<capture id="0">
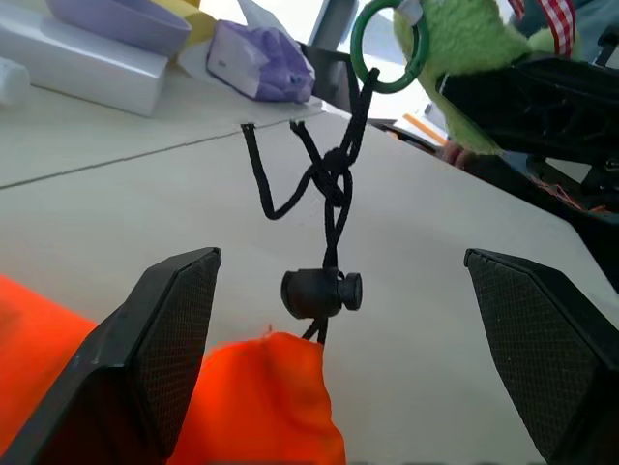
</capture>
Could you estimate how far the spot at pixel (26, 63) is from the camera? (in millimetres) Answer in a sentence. The spot at pixel (26, 63) appears at a camera distance of 272 mm.
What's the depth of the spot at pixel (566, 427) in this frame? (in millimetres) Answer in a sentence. The picture puts the spot at pixel (566, 427) at a depth of 63 mm.
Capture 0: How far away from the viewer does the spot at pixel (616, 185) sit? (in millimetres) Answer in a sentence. Relative to the camera, the spot at pixel (616, 185) sits at a depth of 138 mm.
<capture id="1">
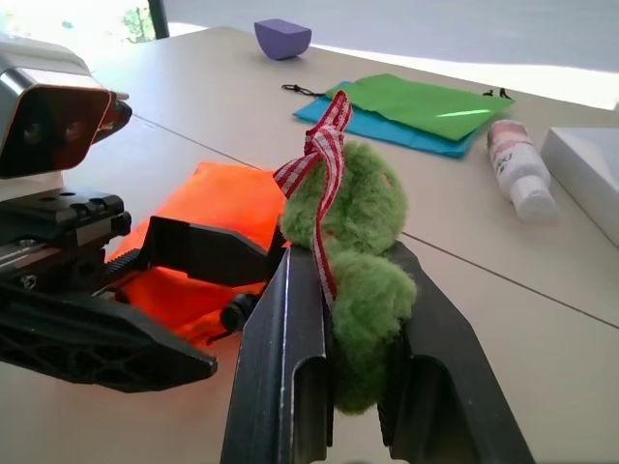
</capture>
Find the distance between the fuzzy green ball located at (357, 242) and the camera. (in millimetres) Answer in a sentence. Relative to the camera, the fuzzy green ball located at (357, 242) sits at a depth of 76 mm.
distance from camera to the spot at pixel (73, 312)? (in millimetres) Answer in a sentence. The spot at pixel (73, 312) has a depth from the camera of 121 mm.
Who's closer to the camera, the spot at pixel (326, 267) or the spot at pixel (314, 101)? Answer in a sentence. The spot at pixel (326, 267) and the spot at pixel (314, 101) differ in depth, and the closer of them is the spot at pixel (326, 267).
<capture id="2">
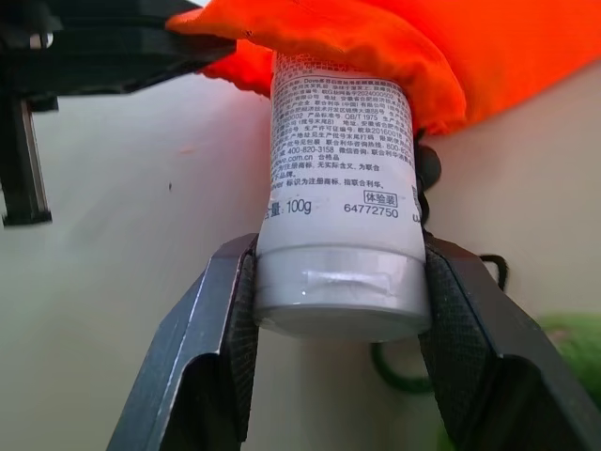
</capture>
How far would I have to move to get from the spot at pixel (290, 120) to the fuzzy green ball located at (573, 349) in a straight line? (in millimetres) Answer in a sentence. The distance of the spot at pixel (290, 120) from the fuzzy green ball located at (573, 349) is about 84 mm.
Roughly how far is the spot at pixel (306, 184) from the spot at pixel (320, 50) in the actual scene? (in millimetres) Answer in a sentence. The real-world distance between the spot at pixel (306, 184) and the spot at pixel (320, 50) is approximately 38 mm.
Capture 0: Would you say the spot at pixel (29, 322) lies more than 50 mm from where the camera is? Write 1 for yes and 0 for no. 1
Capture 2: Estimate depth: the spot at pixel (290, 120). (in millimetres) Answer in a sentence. Looking through the camera, the spot at pixel (290, 120) is about 94 mm away.
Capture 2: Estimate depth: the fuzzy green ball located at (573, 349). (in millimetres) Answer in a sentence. Relative to the camera, the fuzzy green ball located at (573, 349) sits at a depth of 84 mm.
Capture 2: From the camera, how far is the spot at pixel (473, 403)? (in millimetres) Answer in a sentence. The spot at pixel (473, 403) appears at a camera distance of 61 mm.
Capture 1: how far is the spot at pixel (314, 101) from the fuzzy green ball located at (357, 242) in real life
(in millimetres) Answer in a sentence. Between the fuzzy green ball located at (357, 242) and the spot at pixel (314, 101), the distance is 472 mm.
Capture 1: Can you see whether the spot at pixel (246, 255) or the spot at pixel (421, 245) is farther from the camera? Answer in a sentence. In terms of distance to the camera, between the spot at pixel (246, 255) and the spot at pixel (421, 245) the larger belongs to the spot at pixel (421, 245).
